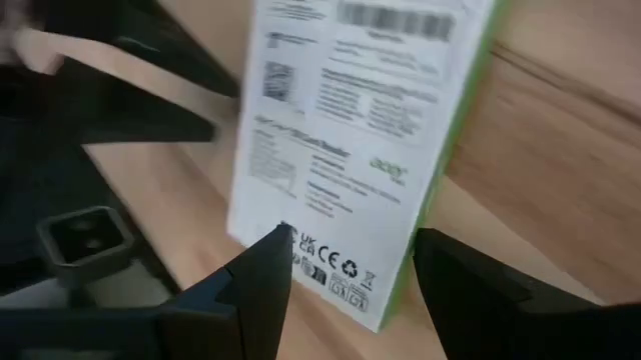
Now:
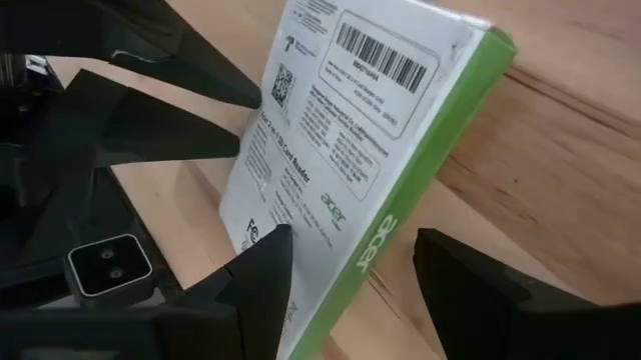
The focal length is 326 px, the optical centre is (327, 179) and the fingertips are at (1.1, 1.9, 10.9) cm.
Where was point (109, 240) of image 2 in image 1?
[86, 212]
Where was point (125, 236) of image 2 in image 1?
[102, 209]
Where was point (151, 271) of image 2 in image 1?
[129, 243]
